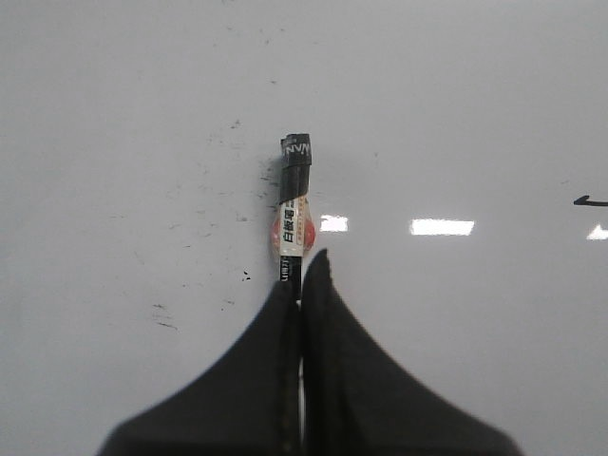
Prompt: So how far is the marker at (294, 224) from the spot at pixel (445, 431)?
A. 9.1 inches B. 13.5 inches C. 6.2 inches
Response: A.

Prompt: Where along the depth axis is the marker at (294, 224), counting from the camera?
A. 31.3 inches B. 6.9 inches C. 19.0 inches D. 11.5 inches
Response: D.

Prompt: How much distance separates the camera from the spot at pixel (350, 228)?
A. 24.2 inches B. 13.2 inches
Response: B.

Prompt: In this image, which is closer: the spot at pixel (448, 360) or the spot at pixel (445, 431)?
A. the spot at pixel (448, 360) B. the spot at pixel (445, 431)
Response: B.

